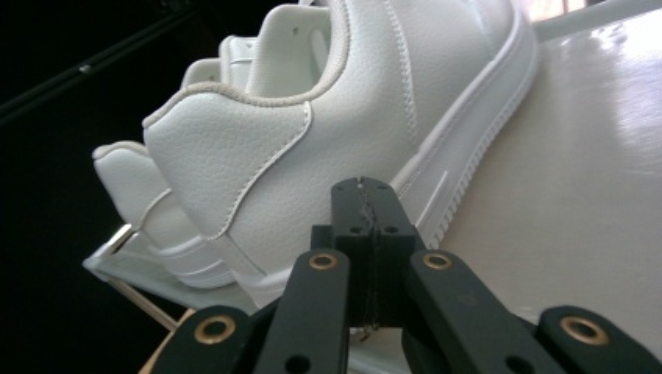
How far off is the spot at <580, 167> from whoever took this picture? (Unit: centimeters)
approx. 14.4 cm
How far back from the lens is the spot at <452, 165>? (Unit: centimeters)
approx. 14.3 cm
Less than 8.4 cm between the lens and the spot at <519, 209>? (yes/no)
no
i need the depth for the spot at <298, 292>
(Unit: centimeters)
approx. 6.3 cm
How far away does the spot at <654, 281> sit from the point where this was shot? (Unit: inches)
approx. 4.0 in
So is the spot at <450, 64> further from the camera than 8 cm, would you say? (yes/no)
yes
